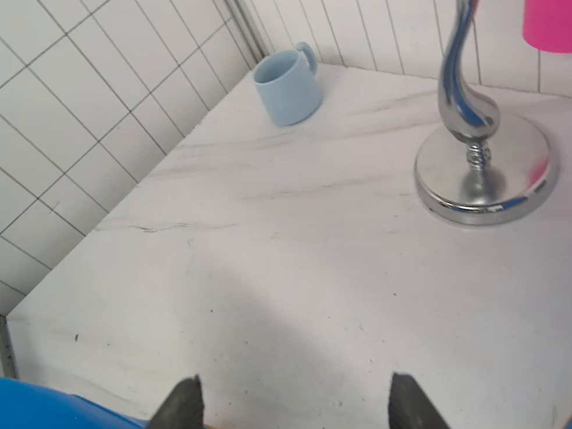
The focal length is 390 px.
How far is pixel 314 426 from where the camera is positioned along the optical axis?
384 millimetres

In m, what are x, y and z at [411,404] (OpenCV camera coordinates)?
(0.026, 0.036, 0.083)

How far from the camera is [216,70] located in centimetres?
88.6

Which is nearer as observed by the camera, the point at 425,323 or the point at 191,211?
the point at 425,323

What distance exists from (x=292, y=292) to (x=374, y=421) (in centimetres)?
16.2

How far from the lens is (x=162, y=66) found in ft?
2.63

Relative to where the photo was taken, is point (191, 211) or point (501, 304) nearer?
point (501, 304)

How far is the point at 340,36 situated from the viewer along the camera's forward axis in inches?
26.94

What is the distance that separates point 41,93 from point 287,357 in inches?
24.20

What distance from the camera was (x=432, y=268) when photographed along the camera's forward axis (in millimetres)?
423

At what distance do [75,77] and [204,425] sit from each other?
24.05 inches

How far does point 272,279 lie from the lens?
1.665 ft

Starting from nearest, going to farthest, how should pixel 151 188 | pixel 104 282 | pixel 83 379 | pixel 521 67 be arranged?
1. pixel 521 67
2. pixel 83 379
3. pixel 104 282
4. pixel 151 188

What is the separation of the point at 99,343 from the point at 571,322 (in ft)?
1.84

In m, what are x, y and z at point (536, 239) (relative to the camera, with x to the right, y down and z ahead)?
(0.252, 0.022, 0.390)

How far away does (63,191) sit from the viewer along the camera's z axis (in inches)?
30.48

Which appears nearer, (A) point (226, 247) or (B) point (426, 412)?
(B) point (426, 412)

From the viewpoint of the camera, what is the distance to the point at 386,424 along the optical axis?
35.9 cm

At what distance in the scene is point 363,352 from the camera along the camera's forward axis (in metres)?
0.40

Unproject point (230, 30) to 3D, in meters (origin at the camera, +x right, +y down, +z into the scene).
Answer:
(-0.127, -0.397, 0.871)

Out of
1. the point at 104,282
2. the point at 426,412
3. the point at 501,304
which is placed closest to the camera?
the point at 426,412

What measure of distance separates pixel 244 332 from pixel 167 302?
144 millimetres

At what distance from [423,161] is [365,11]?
0.27 m
